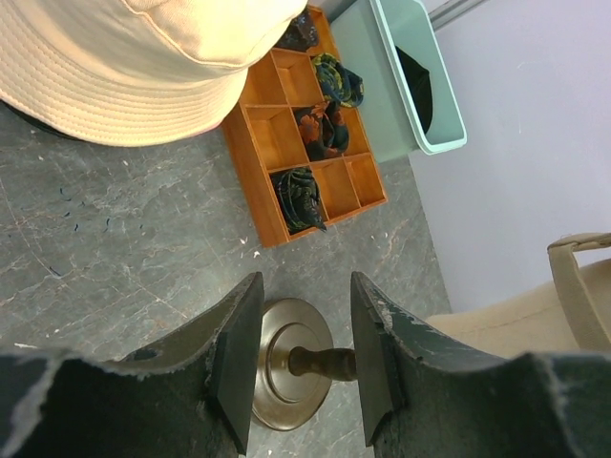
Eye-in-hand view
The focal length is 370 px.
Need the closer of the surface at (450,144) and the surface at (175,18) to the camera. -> The surface at (175,18).
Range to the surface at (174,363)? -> 0.065 metres.
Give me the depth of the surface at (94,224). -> 0.346 metres.
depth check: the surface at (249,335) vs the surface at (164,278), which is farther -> The surface at (164,278).
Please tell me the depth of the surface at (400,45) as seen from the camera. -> 0.744 metres.
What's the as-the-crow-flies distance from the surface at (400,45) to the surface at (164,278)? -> 0.645 metres.
